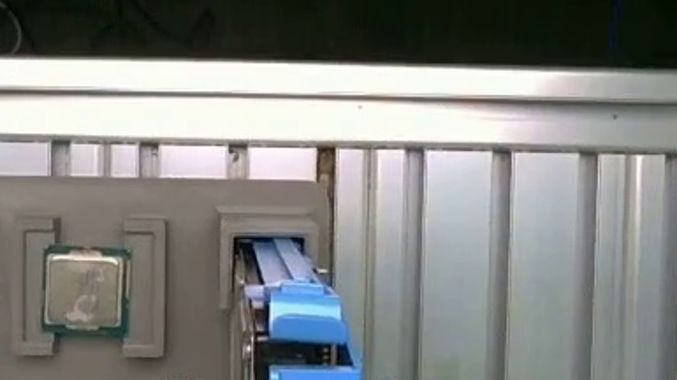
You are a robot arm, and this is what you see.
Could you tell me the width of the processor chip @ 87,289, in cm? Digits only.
3.5
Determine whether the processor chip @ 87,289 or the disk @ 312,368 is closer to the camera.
disk
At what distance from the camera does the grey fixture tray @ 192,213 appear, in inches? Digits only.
12.0
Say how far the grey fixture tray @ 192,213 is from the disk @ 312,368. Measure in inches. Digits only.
6.1
